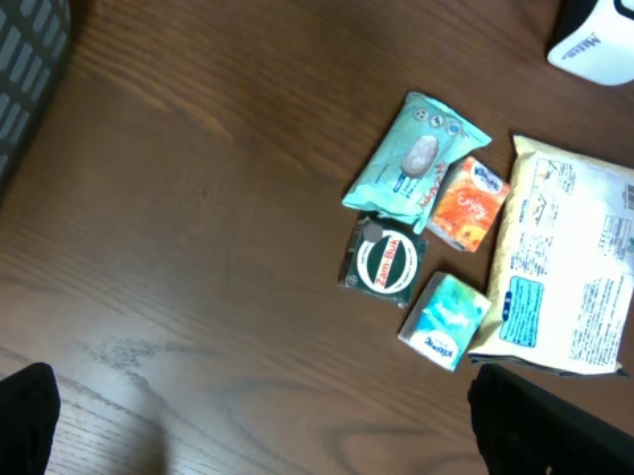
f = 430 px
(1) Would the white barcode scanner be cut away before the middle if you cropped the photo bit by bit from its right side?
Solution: yes
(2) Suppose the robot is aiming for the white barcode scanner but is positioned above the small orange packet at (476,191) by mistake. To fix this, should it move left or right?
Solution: right
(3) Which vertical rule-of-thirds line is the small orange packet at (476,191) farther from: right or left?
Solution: left
